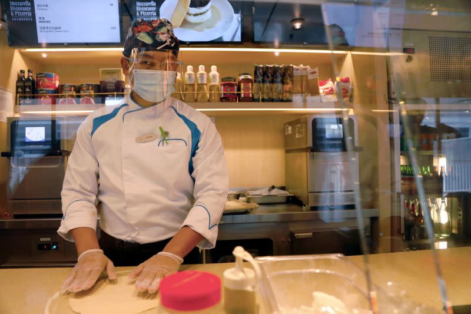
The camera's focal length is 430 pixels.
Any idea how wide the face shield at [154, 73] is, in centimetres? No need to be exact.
Close to 21 centimetres.
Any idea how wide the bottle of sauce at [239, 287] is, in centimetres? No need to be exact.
Close to 7 centimetres.
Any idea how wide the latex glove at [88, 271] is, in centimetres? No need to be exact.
Close to 9 centimetres.
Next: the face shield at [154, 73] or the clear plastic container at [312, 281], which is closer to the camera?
That would be the clear plastic container.
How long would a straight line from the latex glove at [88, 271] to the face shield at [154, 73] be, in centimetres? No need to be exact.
It's about 76 centimetres.
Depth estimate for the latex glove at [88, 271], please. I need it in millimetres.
I'd say 1268 millimetres.
